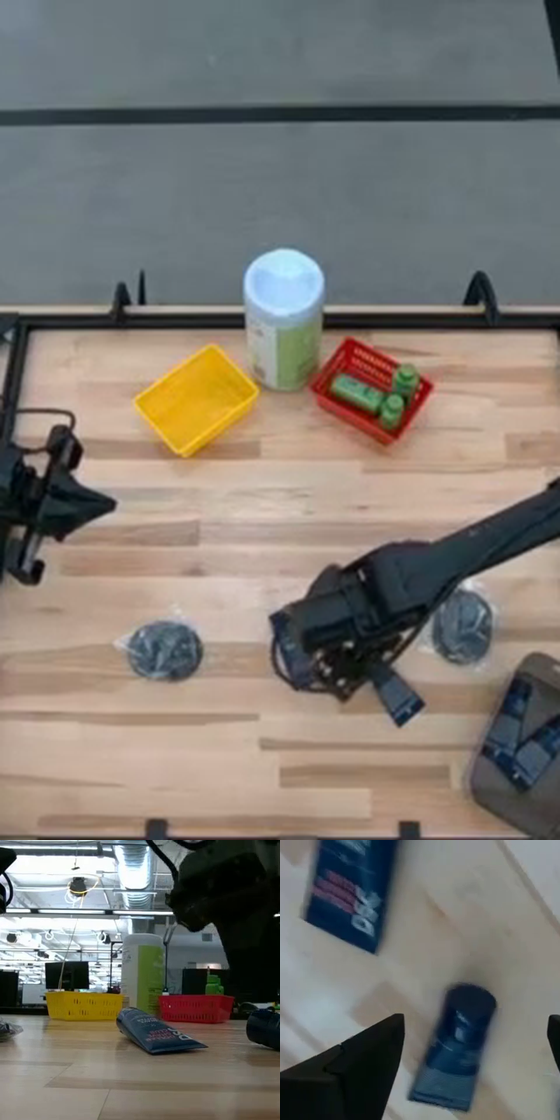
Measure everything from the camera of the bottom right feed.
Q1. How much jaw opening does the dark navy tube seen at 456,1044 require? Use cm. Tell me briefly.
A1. 2.9 cm, roughly.

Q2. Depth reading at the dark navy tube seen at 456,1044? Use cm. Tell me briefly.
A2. The camera is 13.6 cm from the dark navy tube seen at 456,1044.

